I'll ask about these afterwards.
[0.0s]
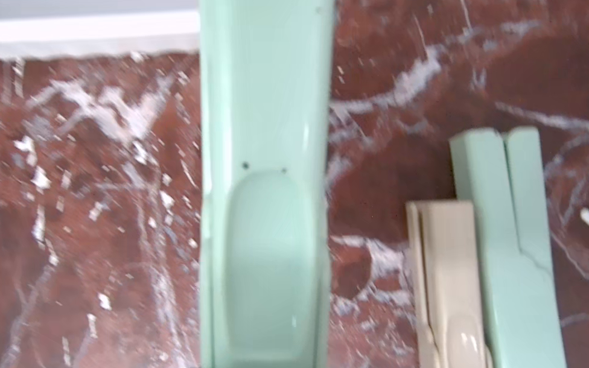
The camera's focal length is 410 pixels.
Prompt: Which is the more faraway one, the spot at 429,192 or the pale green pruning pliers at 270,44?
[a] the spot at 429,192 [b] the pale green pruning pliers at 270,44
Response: a

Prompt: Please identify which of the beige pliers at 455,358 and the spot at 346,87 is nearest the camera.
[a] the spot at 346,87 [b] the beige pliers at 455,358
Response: b

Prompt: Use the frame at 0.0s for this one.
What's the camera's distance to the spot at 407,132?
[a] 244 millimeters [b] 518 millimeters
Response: a

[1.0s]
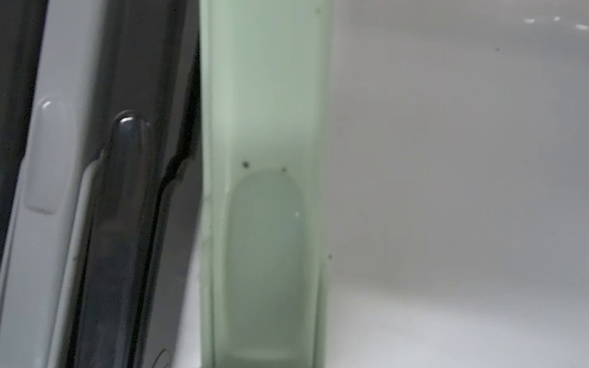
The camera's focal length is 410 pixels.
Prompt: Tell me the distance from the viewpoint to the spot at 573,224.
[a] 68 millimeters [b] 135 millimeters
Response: b

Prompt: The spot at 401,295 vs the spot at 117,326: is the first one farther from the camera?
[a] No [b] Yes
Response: b

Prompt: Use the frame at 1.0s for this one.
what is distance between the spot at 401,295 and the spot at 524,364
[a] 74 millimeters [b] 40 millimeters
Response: b

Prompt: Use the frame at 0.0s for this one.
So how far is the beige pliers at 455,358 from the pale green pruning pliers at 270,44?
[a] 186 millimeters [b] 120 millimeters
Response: a

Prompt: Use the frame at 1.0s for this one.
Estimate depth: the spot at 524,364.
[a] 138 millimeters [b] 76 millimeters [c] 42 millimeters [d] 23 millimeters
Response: a

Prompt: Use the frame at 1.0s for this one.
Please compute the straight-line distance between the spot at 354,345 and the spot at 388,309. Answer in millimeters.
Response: 17 millimeters.

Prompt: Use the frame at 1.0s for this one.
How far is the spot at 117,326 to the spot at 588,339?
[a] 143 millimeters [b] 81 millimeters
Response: a

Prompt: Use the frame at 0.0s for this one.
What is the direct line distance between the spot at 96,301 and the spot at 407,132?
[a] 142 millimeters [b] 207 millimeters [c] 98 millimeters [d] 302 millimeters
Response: b

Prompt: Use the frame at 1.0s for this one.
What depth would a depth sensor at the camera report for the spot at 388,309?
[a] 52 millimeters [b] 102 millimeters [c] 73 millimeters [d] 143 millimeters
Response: d

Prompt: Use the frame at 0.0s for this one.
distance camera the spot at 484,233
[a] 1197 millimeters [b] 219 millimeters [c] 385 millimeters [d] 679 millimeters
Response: b

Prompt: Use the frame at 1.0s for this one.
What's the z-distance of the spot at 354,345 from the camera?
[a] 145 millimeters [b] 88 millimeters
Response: a

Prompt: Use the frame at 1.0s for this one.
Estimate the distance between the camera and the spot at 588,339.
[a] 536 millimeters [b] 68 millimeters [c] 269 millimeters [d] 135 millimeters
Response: d

